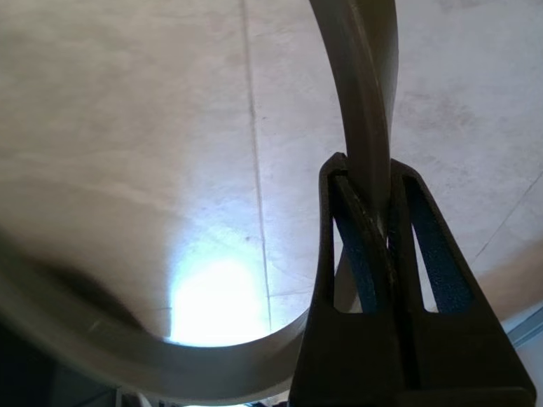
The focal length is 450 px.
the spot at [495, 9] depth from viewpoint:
0.280 metres
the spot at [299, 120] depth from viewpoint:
0.367 metres
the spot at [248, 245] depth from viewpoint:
0.544 metres
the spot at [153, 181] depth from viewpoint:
0.423 metres
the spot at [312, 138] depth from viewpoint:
0.388 metres
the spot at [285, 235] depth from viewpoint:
0.533 metres
